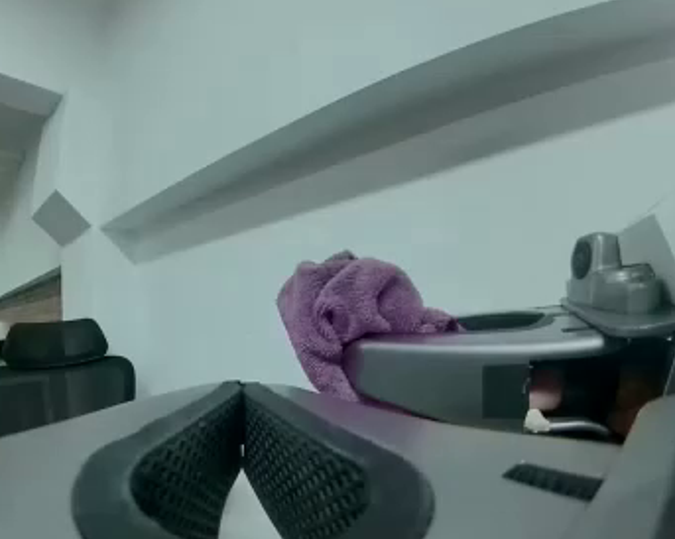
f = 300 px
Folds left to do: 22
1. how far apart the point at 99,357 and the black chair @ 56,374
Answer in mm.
About 166 mm
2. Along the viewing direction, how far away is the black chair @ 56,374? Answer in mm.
About 680 mm
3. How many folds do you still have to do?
22 folds
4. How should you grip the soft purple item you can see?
Pinch a raised fold gently.
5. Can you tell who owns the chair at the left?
No, I can't tell from the photo who owns the chair.
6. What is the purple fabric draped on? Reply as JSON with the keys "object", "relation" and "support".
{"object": "purple fabric", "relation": "on", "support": "grey robot part"}
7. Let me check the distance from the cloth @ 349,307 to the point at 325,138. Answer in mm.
About 636 mm
